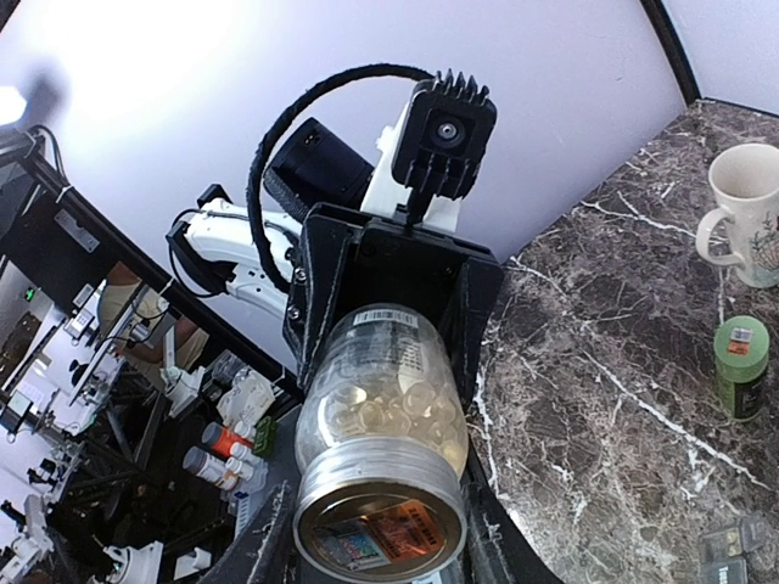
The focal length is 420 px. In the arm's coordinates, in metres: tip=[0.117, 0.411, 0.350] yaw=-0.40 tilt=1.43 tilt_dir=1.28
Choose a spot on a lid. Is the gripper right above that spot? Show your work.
Lid: at (380, 516)
Spot straight below the gripper: (379, 504)
Offset right in the picture ~ 0.008 m
Offset up in the picture ~ -0.009 m
Picture right, in the arm's axes = (cos(yaw), sin(yaw)) = (cos(-0.40), sin(-0.40)) = (0.921, -0.389)
Picture up, in the arm's axes = (-sin(yaw), cos(yaw)) = (0.389, 0.921)
Move = offset right * picture right + offset up * picture up = 0.008 * (0.921, -0.389) + (-0.009) * (0.389, 0.921) = (0.004, -0.011) m
Target = tip + move = (0.117, 0.411) + (0.004, -0.011) = (0.121, 0.400) m
Distance to move = sqrt(0.004**2 + (-0.011)**2) = 0.012 m
Lined up (within 0.02 m)? 0.012 < 0.02, so yes
